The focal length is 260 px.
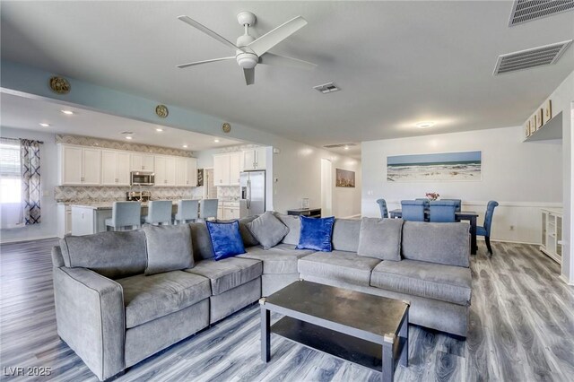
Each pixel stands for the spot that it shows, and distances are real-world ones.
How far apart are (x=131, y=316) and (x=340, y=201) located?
29.3 ft

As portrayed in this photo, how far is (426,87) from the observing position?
11.8ft

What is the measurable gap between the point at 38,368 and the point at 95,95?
315cm

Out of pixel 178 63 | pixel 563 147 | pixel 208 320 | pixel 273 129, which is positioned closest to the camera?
pixel 208 320

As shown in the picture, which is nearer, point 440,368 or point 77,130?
point 440,368

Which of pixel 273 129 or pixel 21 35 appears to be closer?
pixel 21 35

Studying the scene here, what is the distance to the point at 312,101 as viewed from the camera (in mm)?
4211

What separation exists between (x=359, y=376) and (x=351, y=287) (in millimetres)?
927

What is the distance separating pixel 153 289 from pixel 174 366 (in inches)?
21.9

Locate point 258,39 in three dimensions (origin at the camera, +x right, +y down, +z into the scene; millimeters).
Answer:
(-214, -1142, 2002)

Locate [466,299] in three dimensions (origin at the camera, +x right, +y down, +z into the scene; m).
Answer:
(1.43, 0.86, 2.10)

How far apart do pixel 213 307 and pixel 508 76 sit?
4282 mm

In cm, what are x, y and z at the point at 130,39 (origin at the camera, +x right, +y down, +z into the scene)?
(-144, -140, 244)

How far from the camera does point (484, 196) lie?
6184 millimetres

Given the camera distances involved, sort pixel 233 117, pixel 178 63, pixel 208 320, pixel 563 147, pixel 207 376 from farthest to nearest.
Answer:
pixel 233 117, pixel 563 147, pixel 178 63, pixel 208 320, pixel 207 376

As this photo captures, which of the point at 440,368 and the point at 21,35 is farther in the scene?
the point at 21,35

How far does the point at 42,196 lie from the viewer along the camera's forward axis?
6.56 metres

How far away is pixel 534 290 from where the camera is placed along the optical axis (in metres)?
3.13

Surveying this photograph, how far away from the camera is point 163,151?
873 cm

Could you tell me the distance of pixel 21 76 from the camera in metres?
2.94

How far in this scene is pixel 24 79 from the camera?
2.96 meters

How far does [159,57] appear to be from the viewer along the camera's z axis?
2807mm

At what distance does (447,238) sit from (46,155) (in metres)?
8.67
